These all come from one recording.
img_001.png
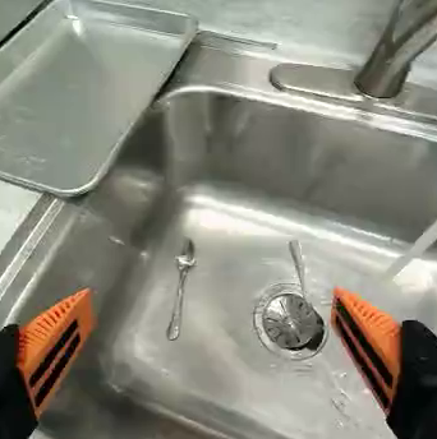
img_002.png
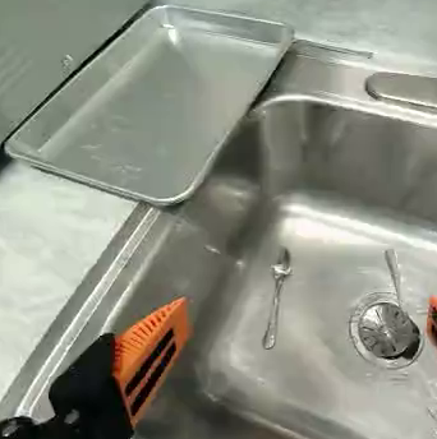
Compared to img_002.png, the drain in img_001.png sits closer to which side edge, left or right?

left

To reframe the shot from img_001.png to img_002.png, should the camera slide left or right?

left

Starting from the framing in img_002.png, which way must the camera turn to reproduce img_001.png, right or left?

right

